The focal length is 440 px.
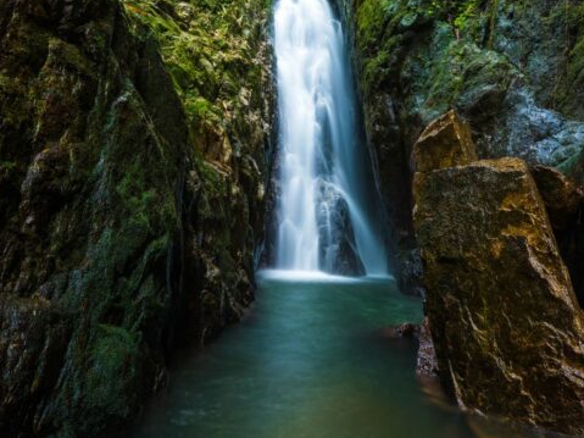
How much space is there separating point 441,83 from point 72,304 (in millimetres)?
8721

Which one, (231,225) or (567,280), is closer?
(567,280)

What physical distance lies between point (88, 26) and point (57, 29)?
32 cm

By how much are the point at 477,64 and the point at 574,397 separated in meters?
7.36

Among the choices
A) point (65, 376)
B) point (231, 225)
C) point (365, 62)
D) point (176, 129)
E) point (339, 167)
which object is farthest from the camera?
point (339, 167)

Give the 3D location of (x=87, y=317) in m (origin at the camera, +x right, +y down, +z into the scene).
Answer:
(-1.68, 0.82, 3.77)

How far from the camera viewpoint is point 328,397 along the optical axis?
4942mm

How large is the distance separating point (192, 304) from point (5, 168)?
3554 millimetres

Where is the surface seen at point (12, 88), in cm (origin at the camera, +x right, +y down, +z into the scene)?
(-227, -106, 376)

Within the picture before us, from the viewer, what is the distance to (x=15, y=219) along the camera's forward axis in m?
3.60

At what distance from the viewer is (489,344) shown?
13.7 feet

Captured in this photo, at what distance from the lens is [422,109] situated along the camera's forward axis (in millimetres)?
9919

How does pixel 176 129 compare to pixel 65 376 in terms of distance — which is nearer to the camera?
pixel 65 376

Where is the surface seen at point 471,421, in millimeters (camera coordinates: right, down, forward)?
(1704, 1921, 4085)

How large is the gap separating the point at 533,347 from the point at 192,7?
1150 centimetres

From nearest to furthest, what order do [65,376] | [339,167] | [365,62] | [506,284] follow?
[65,376] < [506,284] < [365,62] < [339,167]

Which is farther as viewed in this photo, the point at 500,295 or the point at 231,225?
the point at 231,225

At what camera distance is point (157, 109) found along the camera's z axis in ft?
19.1

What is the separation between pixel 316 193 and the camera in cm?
1644

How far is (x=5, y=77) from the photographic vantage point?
373 centimetres

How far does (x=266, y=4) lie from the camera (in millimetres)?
17084

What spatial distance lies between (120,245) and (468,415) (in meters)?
3.71

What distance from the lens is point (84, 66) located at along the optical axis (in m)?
4.29
